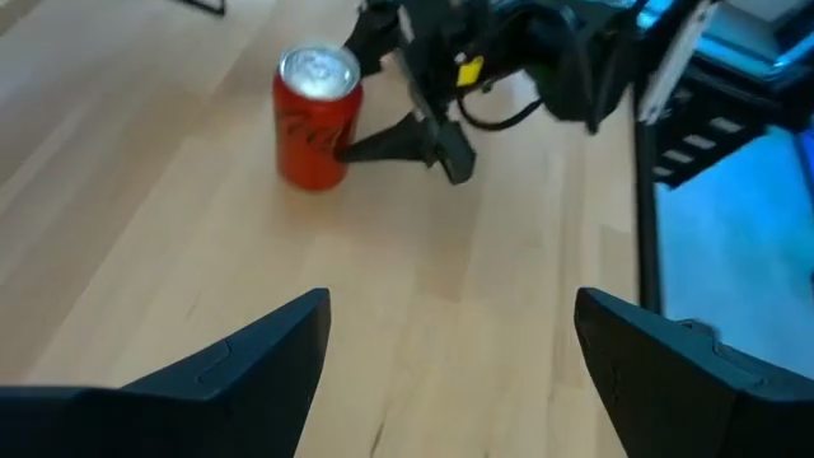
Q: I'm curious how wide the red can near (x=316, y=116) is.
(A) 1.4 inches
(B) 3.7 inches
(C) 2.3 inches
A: (C) 2.3 inches
